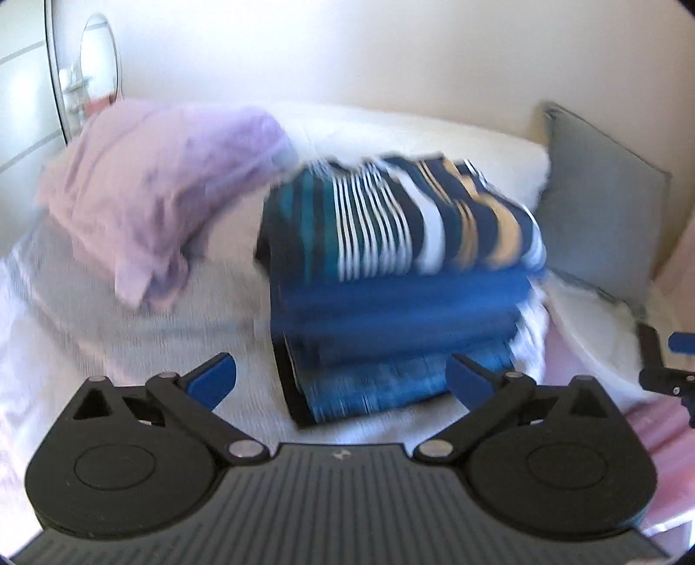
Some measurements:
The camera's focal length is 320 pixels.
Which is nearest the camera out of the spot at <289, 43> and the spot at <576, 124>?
the spot at <576, 124>

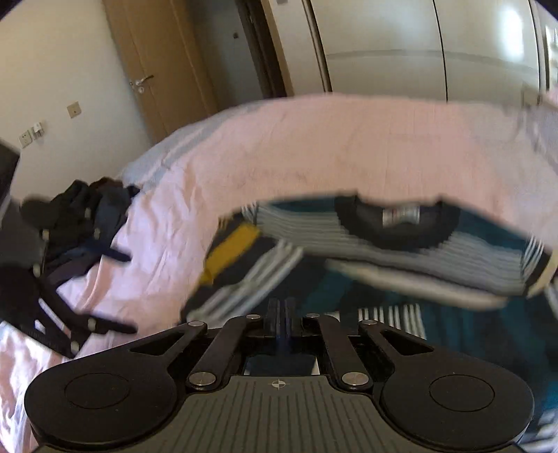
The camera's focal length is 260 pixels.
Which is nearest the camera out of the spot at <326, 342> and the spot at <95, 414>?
the spot at <95, 414>

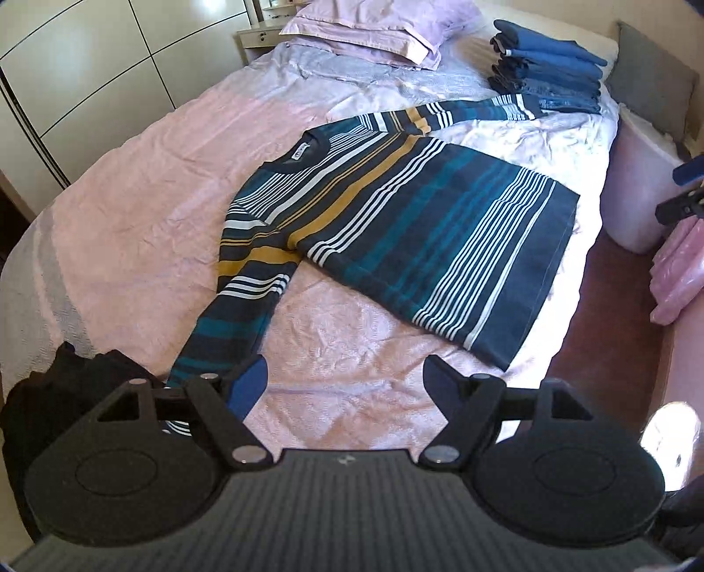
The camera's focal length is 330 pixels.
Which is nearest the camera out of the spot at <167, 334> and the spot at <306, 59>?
the spot at <167, 334>

